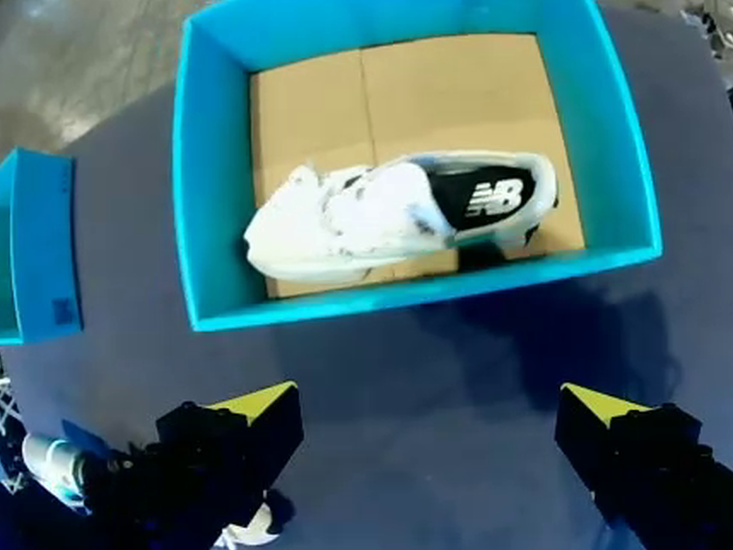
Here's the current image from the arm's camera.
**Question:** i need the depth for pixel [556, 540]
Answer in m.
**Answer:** 0.358 m

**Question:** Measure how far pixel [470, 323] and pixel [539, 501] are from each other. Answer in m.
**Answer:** 0.269 m

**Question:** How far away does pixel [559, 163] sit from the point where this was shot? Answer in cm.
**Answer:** 33.3 cm

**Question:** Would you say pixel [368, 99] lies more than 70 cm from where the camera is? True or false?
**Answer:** false

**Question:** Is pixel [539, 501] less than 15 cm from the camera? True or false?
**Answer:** false

